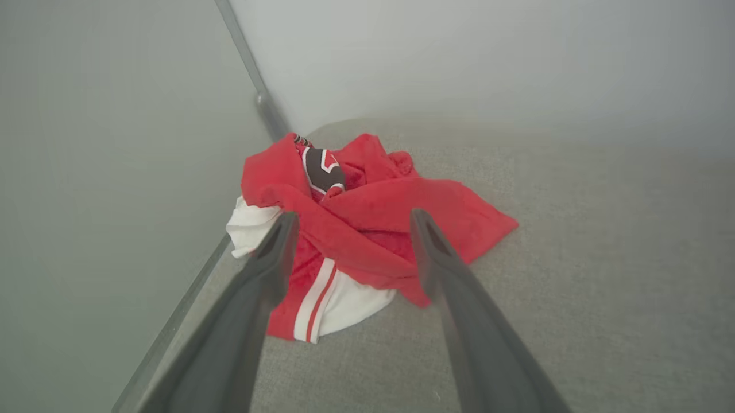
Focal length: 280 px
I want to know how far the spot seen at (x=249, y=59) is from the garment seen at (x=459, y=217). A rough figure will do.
22 inches

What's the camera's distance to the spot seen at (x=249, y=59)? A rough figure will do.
22 inches

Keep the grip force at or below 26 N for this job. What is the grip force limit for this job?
26 N

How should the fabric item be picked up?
Pinch a raised fold gently and lift slowly so the fabric doesn't snag.

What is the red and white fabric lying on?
A grey surface

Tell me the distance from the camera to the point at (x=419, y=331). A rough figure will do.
8 inches

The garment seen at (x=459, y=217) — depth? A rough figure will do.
9 inches

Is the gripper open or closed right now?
Open

